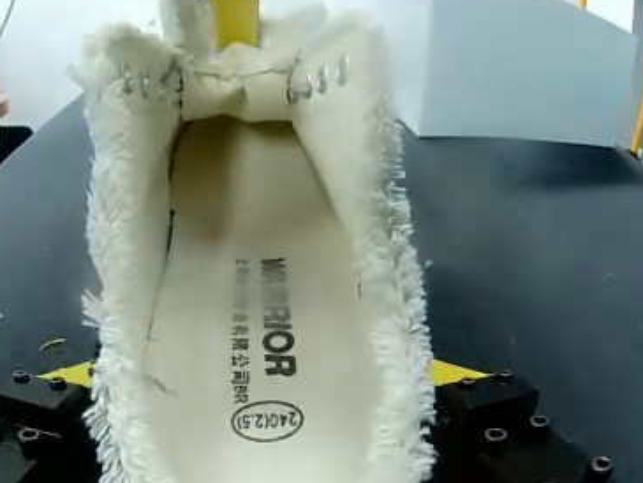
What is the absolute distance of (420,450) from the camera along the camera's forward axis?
0.068m

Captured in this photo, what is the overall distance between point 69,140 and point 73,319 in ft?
0.758

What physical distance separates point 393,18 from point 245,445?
1.096ft

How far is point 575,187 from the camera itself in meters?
0.239

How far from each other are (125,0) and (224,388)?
1.538 metres

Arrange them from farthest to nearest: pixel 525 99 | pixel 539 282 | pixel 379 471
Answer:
1. pixel 525 99
2. pixel 539 282
3. pixel 379 471

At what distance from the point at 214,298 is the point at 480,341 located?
9.9 cm

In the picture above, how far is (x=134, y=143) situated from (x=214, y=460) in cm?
8.7

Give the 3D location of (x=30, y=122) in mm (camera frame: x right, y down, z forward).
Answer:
(-1306, -542, 1252)

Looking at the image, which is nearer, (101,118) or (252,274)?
(101,118)

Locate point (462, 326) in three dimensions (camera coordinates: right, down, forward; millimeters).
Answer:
(56, 33, 137)

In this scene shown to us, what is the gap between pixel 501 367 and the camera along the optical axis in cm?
12.1

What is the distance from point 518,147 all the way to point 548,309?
197 mm

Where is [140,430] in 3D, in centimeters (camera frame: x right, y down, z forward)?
(-3.7, 4.1, 6.5)

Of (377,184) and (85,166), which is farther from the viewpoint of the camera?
(85,166)

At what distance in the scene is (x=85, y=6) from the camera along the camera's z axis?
1.030 meters

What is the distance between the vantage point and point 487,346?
5.08 inches

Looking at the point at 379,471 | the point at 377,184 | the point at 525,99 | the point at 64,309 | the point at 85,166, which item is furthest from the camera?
the point at 525,99

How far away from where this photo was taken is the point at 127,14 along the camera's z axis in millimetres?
1101

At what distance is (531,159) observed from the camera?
271 millimetres

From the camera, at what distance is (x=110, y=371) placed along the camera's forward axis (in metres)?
0.071

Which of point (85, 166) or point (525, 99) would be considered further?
point (525, 99)

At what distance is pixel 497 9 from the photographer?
0.223m
